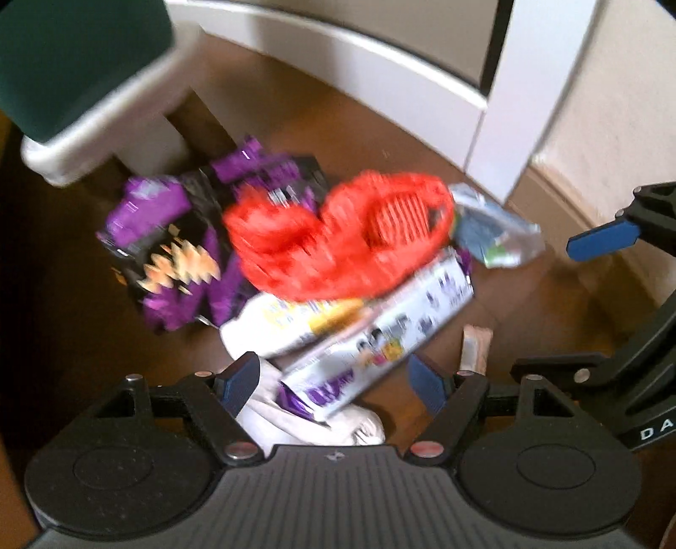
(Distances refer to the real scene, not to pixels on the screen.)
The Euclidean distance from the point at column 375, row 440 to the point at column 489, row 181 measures 0.290 meters.
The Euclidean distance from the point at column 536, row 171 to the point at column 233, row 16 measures 0.585 meters.
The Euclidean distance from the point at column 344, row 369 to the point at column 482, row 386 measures 0.159 meters.
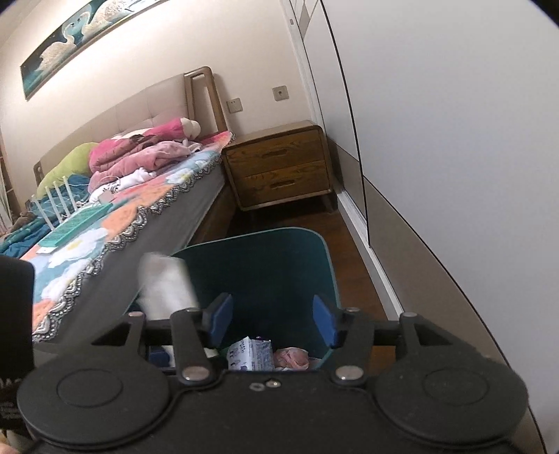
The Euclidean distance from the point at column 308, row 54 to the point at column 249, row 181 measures 0.717 meters.
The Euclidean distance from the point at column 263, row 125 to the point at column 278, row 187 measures 0.446 meters.
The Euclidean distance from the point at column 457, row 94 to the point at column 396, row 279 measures 0.463 meters.
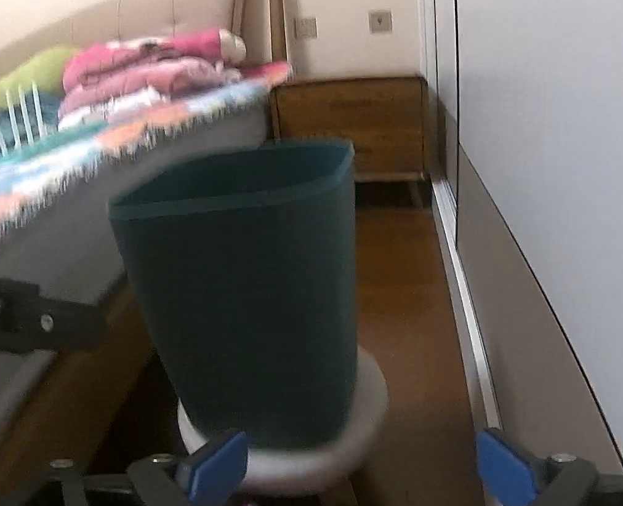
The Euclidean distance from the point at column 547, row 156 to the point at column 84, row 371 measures 0.533 meters.
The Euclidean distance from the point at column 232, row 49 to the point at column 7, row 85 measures 0.938 meters.
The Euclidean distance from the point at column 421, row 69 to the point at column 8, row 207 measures 1.422 meters.
